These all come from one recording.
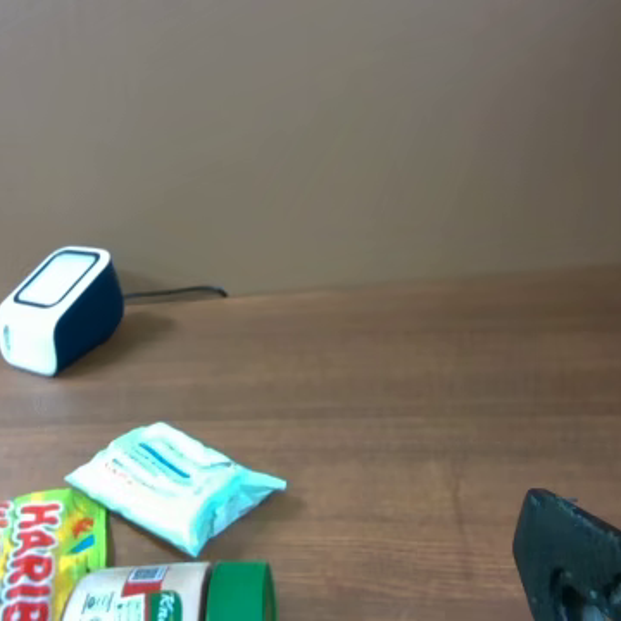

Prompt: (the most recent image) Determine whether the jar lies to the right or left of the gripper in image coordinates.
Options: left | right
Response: left

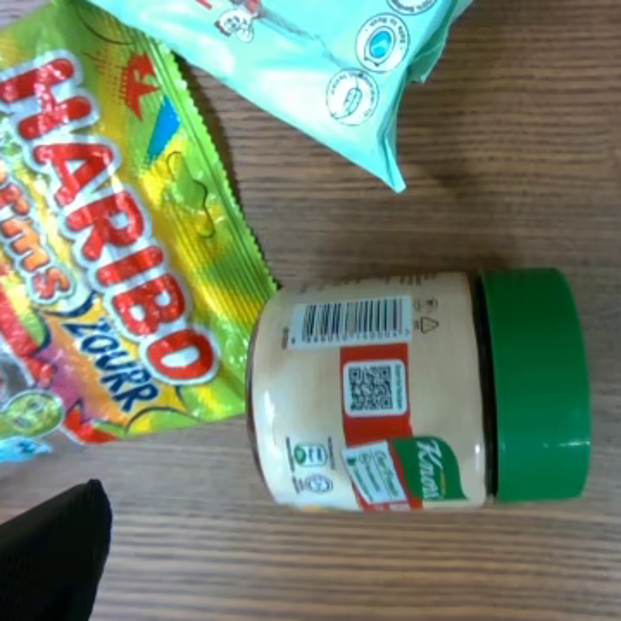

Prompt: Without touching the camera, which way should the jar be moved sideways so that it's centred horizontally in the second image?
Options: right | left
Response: left

